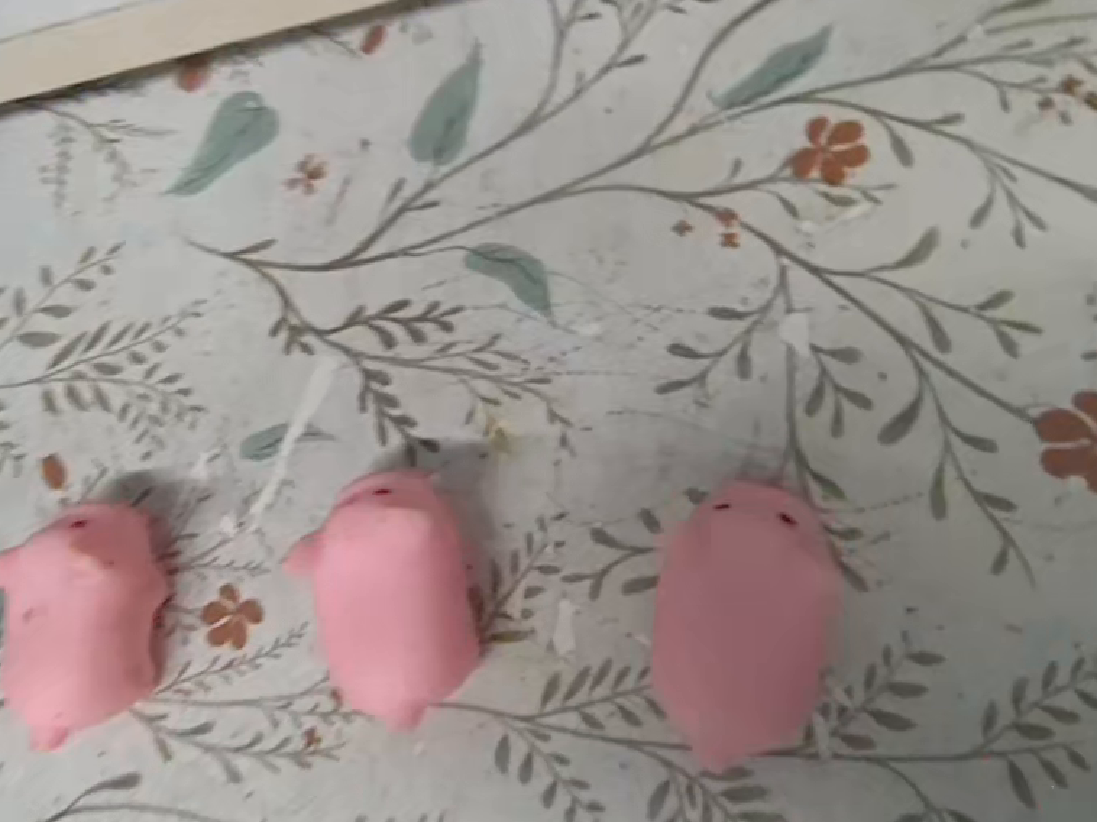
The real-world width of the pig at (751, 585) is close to 0.030 m.
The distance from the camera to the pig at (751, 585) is 0.166 m.
